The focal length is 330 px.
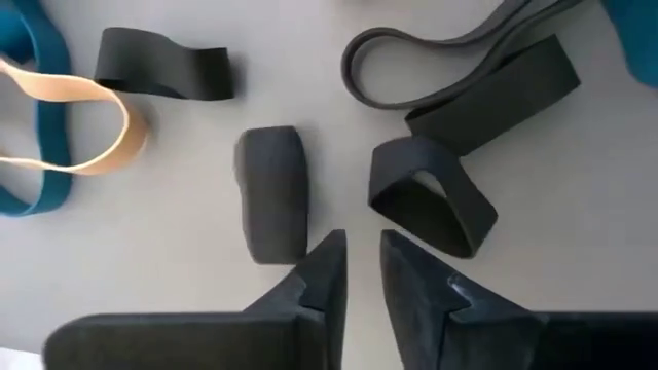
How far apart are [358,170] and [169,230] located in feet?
0.33

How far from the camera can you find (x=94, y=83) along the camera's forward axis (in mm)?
142

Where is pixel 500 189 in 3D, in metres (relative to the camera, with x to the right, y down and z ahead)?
(0.066, 0.001, 0.130)

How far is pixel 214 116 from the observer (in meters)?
0.15

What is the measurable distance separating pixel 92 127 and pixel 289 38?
10.9cm

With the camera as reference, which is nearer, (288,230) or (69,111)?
(288,230)

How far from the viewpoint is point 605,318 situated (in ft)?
0.11

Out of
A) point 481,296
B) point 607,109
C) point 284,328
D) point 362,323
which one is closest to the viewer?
point 284,328

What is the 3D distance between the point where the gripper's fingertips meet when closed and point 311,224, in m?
0.04

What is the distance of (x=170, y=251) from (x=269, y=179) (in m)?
0.08

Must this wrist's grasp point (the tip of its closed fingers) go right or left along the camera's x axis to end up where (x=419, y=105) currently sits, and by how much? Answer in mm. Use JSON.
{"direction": "right", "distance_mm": 21}

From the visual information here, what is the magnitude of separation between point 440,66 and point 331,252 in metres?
0.09

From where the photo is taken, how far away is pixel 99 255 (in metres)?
0.18

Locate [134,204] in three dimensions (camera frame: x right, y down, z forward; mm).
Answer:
(-100, 8, 167)

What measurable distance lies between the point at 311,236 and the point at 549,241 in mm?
97

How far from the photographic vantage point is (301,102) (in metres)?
0.14

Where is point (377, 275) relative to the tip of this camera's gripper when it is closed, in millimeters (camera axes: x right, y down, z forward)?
(10, 20, 37)

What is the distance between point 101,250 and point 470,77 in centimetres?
19.5

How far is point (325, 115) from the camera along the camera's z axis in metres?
0.14

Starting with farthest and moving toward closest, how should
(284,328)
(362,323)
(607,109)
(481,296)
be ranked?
1. (362,323)
2. (607,109)
3. (481,296)
4. (284,328)

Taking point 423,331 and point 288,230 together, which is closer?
point 423,331

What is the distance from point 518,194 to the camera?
5.06 inches

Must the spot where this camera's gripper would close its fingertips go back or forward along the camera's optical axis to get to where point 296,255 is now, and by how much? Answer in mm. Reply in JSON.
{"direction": "forward", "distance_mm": 28}

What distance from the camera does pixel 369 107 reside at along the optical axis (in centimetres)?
13.5

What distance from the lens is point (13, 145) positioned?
0.17 meters

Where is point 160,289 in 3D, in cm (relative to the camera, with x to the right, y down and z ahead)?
(-8.9, 5.3, 17.2)

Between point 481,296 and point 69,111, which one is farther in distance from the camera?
point 69,111
